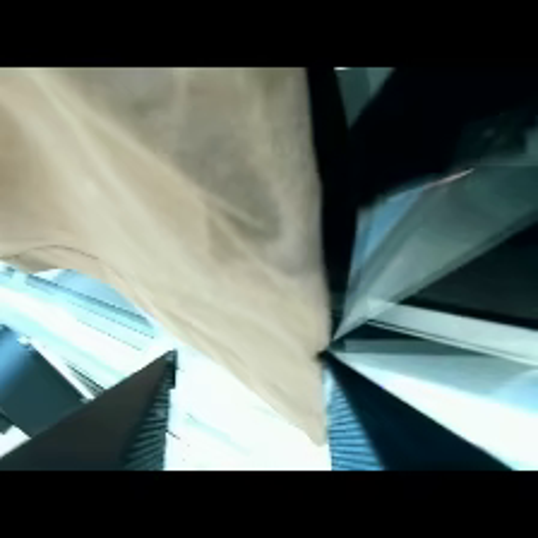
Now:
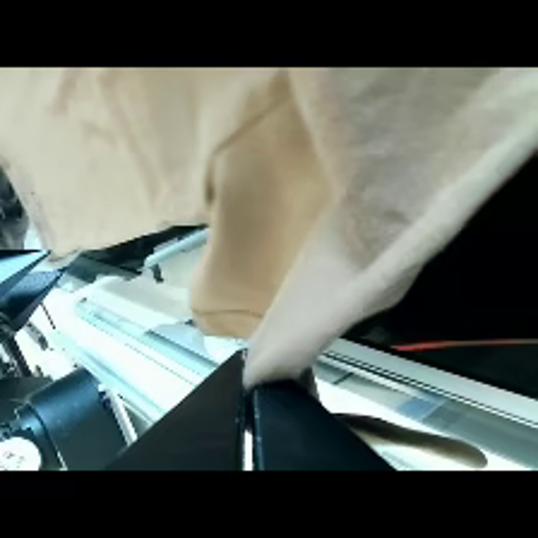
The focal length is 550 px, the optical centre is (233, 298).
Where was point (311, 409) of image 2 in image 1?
on the gripper
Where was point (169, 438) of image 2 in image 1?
on the gripper
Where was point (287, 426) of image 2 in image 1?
on the gripper
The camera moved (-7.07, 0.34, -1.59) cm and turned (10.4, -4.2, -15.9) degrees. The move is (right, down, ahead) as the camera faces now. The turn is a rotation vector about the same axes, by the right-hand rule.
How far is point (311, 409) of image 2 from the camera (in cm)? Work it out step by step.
In image 1: it moves with the camera, so can't triangulate
Depth by eye ≈ 12.3 cm
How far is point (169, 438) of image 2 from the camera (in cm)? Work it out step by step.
In image 1: it moves with the camera, so can't triangulate
Depth by eye ≈ 11.0 cm
